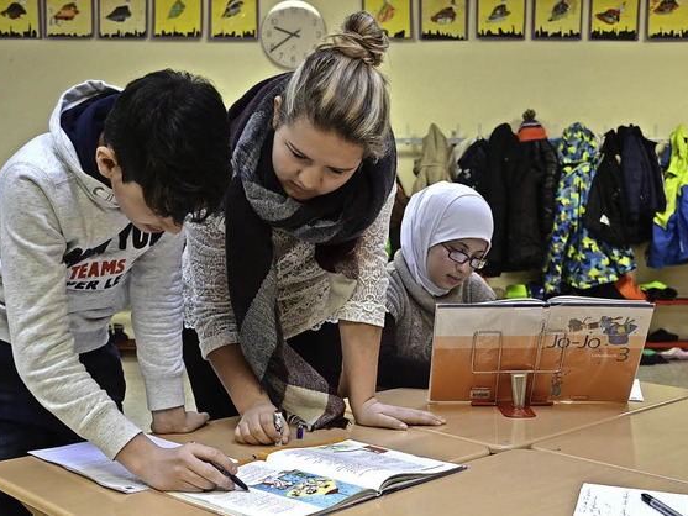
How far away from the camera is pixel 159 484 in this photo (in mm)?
1143

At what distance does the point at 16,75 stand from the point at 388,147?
416 cm

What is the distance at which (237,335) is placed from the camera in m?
1.54

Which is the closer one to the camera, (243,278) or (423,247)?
(243,278)

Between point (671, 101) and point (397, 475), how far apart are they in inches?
186

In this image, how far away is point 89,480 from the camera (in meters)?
1.19

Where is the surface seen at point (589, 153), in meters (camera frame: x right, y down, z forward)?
(1.45, -0.62, 5.03)

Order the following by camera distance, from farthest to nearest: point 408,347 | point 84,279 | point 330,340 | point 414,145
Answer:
point 414,145, point 408,347, point 330,340, point 84,279

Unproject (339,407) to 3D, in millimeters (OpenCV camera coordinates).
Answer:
(-9, 272, 1543)

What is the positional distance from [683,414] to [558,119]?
382 centimetres

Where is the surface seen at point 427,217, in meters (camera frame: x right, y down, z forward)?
(0.24, -0.11, 2.39)

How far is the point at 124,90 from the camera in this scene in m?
1.16

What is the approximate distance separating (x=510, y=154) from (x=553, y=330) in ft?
11.0

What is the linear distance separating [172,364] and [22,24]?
167 inches

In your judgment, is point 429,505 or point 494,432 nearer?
point 429,505

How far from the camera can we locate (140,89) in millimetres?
1113

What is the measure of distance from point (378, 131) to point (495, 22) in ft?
13.5

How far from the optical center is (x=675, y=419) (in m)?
1.64

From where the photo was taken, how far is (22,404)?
1367 mm

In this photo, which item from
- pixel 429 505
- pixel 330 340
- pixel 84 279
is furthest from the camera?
pixel 330 340

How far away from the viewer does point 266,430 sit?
55.5 inches

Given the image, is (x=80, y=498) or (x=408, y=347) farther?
(x=408, y=347)

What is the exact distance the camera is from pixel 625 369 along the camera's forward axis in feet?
5.81
